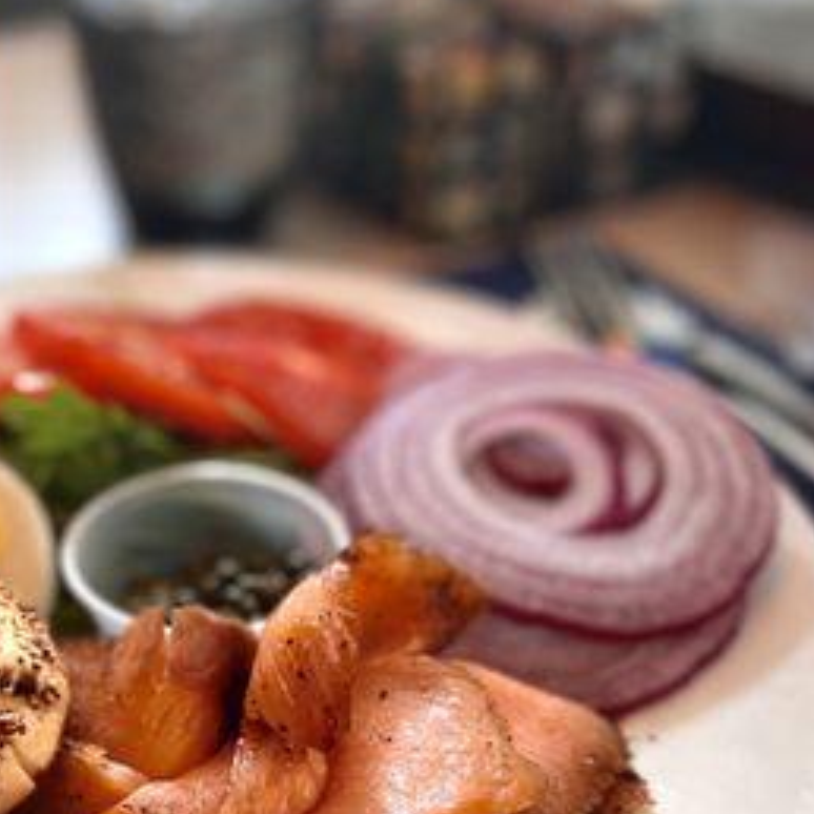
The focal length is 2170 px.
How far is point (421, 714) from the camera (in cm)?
40.0
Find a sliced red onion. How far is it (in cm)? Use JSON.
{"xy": [635, 490], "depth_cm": 47.3}
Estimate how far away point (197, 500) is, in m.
0.482
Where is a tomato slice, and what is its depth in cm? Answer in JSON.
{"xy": [130, 367], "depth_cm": 50.7}
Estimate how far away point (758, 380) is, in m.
0.559
